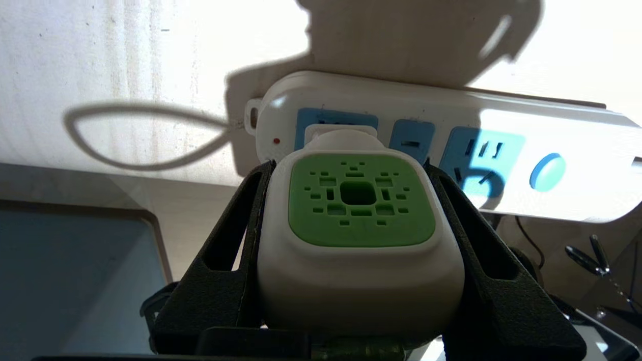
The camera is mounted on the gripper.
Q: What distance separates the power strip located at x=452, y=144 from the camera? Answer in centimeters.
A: 15.0 centimeters or so.
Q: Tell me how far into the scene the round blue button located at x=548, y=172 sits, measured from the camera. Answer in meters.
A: I'd say 0.157 meters.
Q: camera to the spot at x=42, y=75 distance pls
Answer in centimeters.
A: The camera is 16.2 centimeters from the spot at x=42, y=75.
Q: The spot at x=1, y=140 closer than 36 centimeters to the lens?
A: Yes.
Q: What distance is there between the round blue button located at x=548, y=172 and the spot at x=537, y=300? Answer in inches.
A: About 4.3 inches apart.
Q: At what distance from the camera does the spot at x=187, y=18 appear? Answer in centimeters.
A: The spot at x=187, y=18 sits about 14.6 centimeters away.
